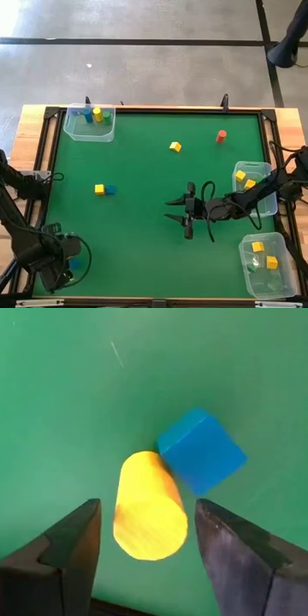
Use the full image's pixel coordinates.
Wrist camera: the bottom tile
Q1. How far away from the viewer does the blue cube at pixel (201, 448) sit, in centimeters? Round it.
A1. 14 cm

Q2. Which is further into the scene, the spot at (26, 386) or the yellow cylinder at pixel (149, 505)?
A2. The spot at (26, 386)

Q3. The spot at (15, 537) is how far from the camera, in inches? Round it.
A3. 7 in

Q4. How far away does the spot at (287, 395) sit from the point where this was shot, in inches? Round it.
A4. 6 in

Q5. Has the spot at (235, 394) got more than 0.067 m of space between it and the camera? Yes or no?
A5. Yes

